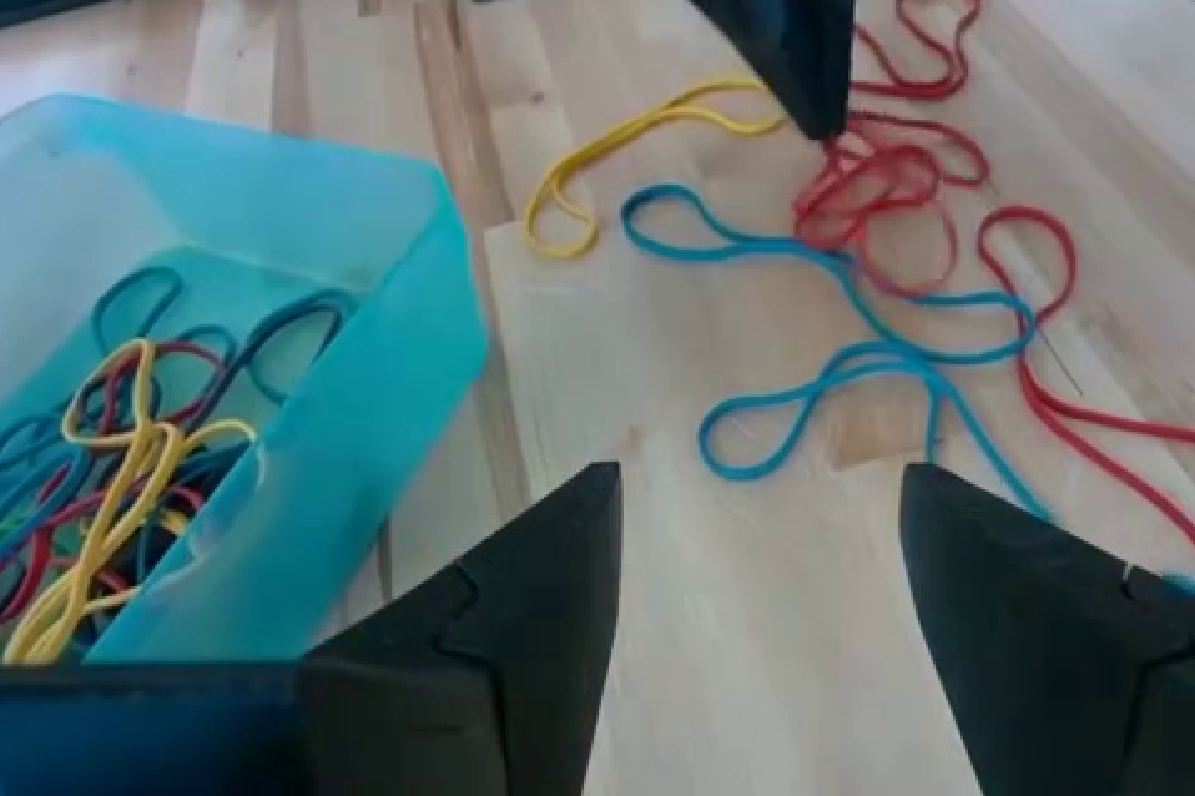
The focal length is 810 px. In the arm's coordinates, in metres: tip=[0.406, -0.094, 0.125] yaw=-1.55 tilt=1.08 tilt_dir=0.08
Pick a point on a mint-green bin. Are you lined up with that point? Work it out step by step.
Mint-green bin: at (98, 188)
Spot straight below the gripper: (788, 744)
Offset right in the picture ≈ -0.242 m
Offset up in the picture ≈ 0.191 m
Picture right, in the arm's axes = (cos(yaw), sin(yaw)) = (cos(-1.55), sin(-1.55)) = (0.021, -1.000)
Picture up, in the arm's axes = (-sin(yaw), cos(yaw)) = (1.000, 0.021)
Move = offset right × picture right + offset up × picture up = -0.242 × (0.021, -1.000) + 0.191 × (1.000, 0.021) = (0.186, 0.246) m
New position = tip + move = (0.406, -0.094) + (0.186, 0.246) = (0.592, 0.152) m
Distance to move = √(0.186² + 0.246²) = 0.308 m
Lined up (within 0.02 m)? 0.308 ≥ 0.02, so no
